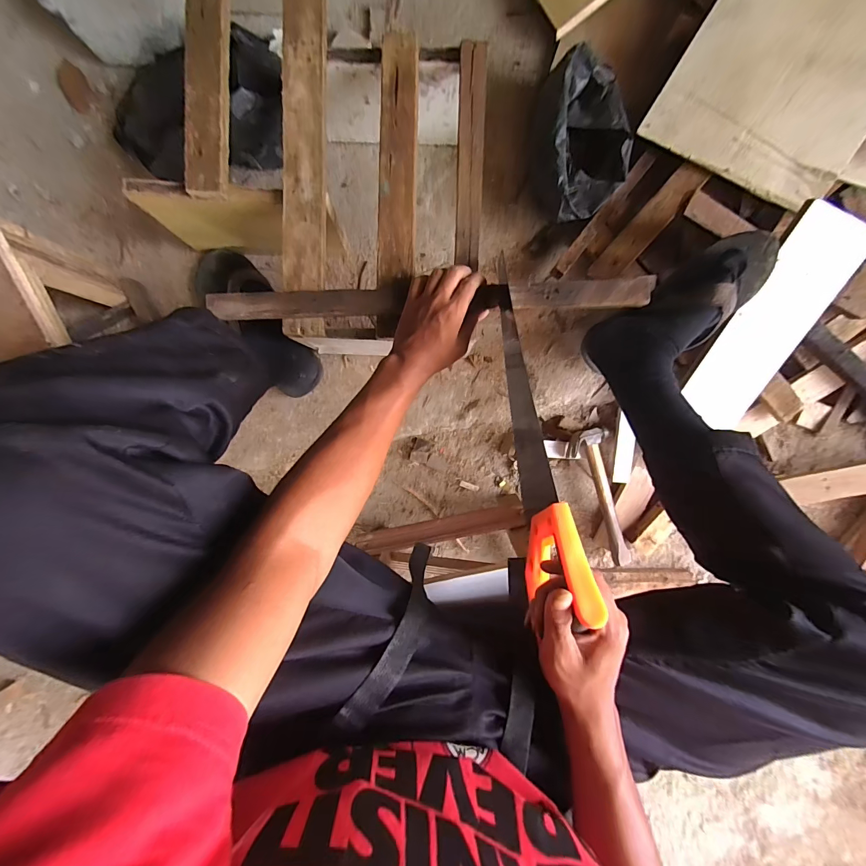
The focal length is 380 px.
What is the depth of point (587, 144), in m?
0.54
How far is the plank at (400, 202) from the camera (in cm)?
48.5
